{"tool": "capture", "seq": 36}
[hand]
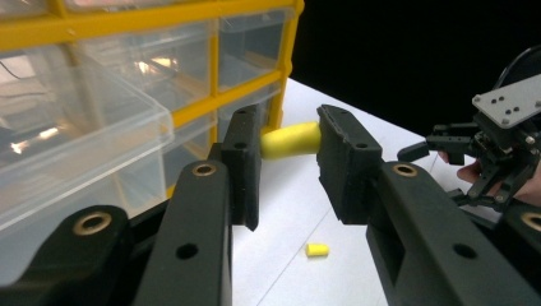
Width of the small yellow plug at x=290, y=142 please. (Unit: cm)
1.1

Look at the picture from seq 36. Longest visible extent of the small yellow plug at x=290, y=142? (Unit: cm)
2.2

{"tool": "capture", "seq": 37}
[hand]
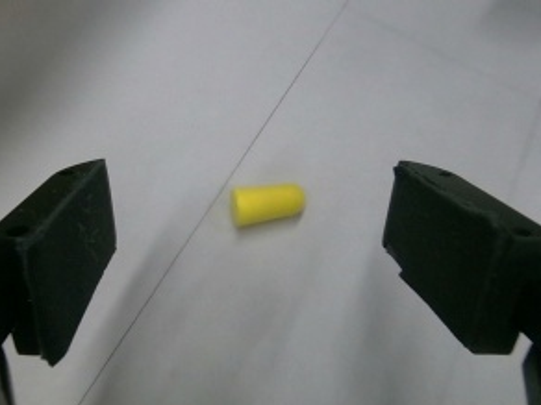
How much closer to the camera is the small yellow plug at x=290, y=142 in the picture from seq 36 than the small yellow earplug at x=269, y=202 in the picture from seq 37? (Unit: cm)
3.1

